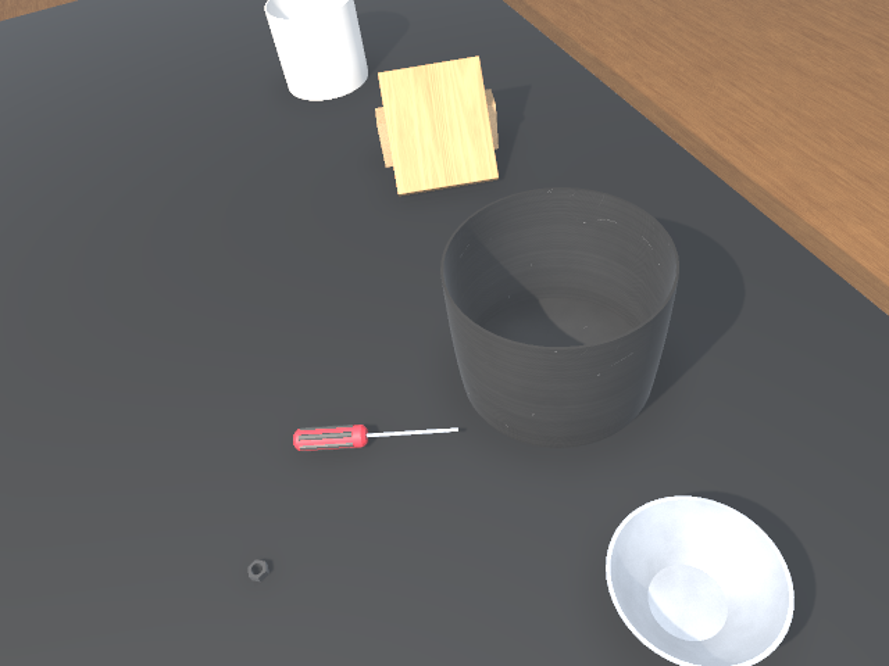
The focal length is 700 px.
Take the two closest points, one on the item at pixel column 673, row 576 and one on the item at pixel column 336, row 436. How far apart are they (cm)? 15
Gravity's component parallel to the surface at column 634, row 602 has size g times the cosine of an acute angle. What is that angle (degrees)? 36
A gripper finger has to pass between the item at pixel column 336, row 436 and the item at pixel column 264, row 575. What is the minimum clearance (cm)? 9
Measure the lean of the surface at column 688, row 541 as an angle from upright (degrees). 37
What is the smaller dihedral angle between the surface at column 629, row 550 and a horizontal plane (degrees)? 58
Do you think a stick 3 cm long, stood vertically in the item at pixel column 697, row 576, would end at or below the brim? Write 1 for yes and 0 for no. 1
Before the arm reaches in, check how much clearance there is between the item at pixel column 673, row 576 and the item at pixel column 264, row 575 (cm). 24
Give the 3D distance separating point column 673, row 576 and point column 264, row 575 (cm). 28
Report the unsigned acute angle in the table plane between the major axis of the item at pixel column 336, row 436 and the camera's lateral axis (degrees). 0
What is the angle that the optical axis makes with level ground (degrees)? 48
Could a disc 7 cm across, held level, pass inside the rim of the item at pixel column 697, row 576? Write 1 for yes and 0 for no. 1
